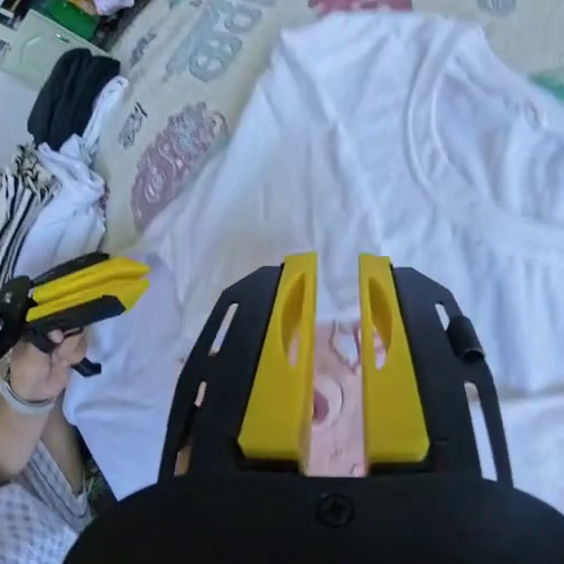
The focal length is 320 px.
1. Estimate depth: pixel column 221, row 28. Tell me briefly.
Pixel column 221, row 28 sits about 12.9 inches away.
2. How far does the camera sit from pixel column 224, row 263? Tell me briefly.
Roughly 10.6 inches from the viewpoint.
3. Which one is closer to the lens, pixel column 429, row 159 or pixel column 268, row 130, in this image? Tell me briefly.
Pixel column 429, row 159 is closer to the camera.
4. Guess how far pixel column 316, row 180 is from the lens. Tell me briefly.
I'd estimate 9.0 inches.
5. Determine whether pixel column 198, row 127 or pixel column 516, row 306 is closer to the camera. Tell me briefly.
Going with pixel column 516, row 306.
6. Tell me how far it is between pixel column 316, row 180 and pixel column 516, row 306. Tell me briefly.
Just about 6.3 inches.
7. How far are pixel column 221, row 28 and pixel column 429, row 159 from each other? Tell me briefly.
About 13.1 inches.
